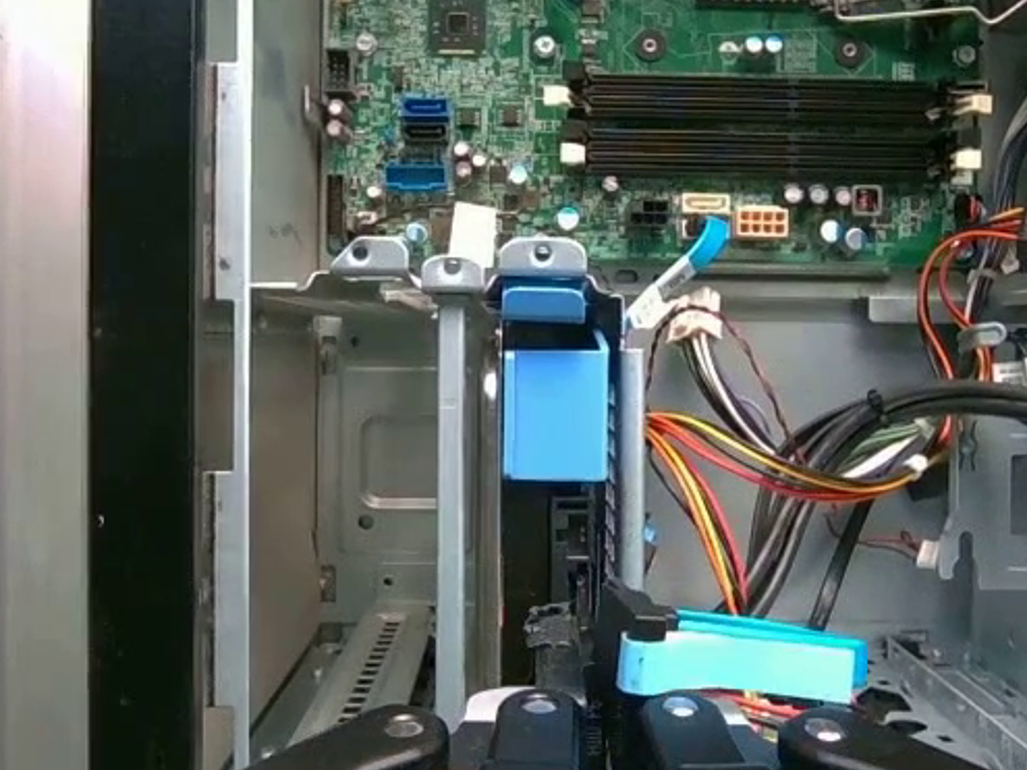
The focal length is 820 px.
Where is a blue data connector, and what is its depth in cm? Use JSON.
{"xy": [733, 658], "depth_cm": 12.5}
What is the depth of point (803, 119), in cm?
30.1
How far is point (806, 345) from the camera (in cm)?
32.0
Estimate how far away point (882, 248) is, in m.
0.31
